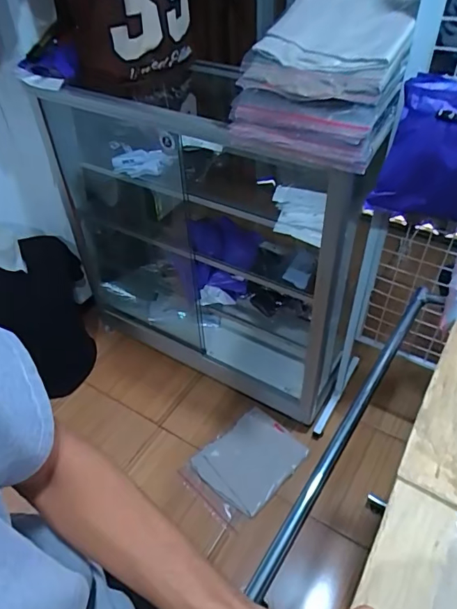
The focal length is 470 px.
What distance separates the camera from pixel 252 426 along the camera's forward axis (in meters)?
1.600

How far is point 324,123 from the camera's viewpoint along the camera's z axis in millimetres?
864

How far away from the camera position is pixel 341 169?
900 mm

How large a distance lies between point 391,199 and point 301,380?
72.4 centimetres

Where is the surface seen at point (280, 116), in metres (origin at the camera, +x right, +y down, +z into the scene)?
(0.099, -0.358, 0.888)

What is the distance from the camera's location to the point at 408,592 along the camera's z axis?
39.0 cm

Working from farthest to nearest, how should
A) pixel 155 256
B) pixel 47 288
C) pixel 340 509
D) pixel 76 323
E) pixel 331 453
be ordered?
pixel 76 323 > pixel 47 288 > pixel 155 256 > pixel 340 509 > pixel 331 453

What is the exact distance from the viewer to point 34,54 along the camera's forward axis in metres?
1.274

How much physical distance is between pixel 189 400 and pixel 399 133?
1.124 meters

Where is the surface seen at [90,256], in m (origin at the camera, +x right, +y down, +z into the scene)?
(-0.508, -0.176, 1.724)

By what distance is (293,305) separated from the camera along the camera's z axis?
1.430 metres

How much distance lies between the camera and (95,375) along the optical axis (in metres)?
1.827

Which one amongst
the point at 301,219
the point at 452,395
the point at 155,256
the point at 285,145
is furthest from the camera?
the point at 155,256

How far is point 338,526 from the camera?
137.6cm

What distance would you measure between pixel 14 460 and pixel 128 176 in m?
1.132

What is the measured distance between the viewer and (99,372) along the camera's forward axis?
183.0cm

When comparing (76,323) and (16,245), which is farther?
(76,323)

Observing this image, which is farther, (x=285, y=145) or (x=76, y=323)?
(x=76, y=323)

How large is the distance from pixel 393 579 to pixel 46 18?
1452mm

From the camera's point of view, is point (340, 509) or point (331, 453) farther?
point (340, 509)

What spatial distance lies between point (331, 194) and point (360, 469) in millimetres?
950

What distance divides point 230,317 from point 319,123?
867 mm

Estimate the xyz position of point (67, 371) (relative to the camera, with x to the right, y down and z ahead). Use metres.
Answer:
(-0.646, 0.269, 1.871)
